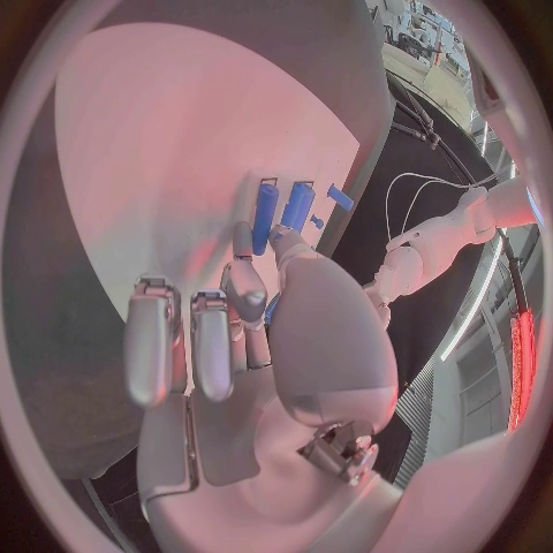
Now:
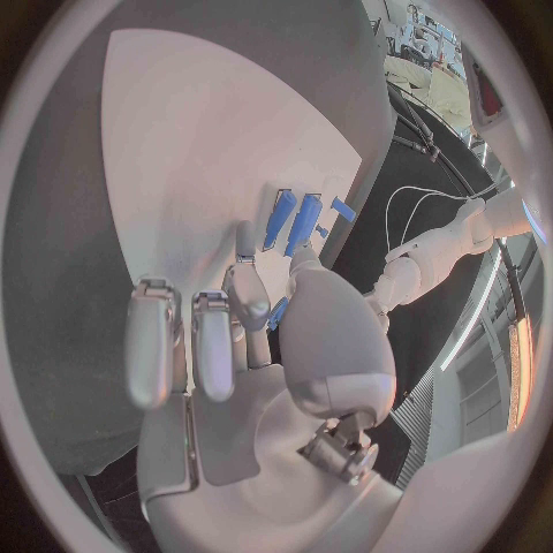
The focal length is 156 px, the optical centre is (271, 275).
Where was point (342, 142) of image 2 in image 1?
[337, 126]
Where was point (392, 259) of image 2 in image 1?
[393, 249]
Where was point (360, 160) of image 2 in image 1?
[357, 146]
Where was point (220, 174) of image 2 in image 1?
[193, 167]
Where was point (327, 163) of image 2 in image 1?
[321, 148]
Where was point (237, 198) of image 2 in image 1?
[217, 192]
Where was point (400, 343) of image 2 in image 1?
[401, 333]
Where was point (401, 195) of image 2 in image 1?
[402, 182]
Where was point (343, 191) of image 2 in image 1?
[340, 179]
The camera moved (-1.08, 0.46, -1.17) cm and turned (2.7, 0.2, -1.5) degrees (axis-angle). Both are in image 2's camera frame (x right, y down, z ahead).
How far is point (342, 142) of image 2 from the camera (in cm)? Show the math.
Match in image 1: (337, 126)
Lens distortion: too large to triangulate
Depth by eye ~ 17.6 cm
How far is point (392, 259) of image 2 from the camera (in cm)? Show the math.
Match in image 1: (393, 249)
Lens distortion: too large to triangulate
Depth by eye ~ 31.3 cm
